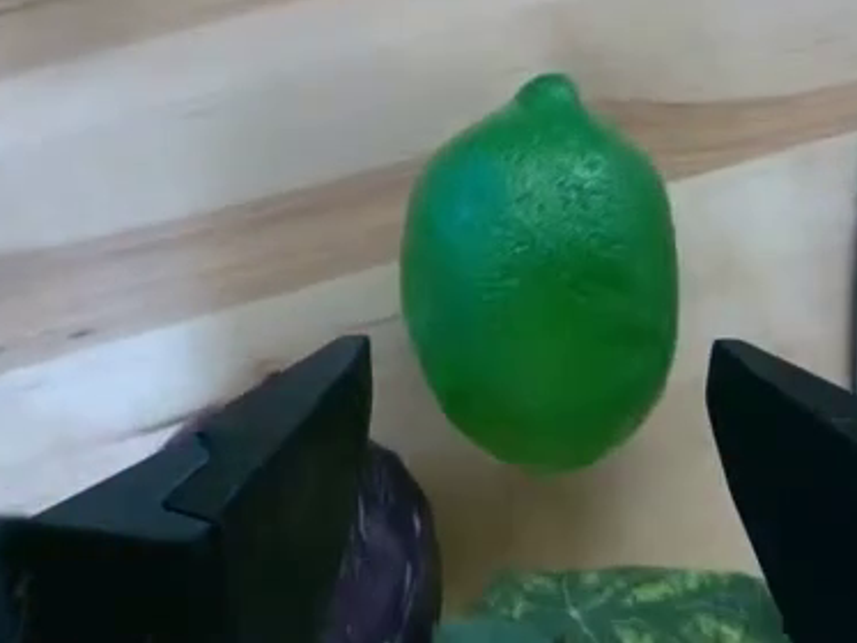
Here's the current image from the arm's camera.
gripper tip distance to the green lime:
17 mm
